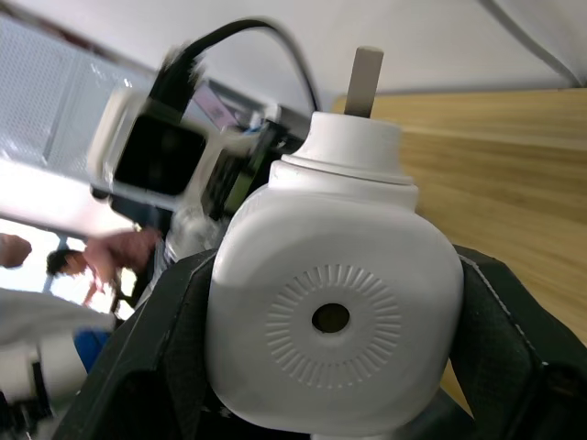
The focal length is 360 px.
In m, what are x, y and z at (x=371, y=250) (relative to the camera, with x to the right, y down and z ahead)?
(0.017, 0.006, 0.075)

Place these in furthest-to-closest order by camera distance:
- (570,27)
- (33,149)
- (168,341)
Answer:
(33,149)
(570,27)
(168,341)

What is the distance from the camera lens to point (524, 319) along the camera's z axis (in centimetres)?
6.3

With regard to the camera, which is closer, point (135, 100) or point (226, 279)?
point (226, 279)

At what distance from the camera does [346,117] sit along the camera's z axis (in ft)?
0.259

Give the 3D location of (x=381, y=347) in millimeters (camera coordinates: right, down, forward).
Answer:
(20, 29, 80)

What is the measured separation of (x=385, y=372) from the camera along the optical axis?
8.1cm

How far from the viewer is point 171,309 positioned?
6.9 centimetres

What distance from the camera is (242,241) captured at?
74mm

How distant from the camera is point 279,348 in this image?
0.259 feet

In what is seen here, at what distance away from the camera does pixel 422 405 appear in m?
0.082

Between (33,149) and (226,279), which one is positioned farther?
(33,149)

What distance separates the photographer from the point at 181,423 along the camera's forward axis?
0.211 ft

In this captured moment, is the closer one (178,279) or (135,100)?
(178,279)

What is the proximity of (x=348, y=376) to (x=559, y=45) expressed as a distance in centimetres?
32.1

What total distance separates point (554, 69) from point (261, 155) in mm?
288

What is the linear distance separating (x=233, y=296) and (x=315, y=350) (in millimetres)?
23

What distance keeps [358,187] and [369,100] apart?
0.024 meters

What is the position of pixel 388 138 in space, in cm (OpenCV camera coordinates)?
(2.2, -1.8, 8.1)

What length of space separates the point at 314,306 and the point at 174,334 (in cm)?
2.9

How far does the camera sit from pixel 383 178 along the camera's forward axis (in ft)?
0.262

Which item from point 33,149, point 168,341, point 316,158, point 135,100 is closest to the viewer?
point 168,341

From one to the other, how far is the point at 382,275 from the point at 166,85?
148 millimetres
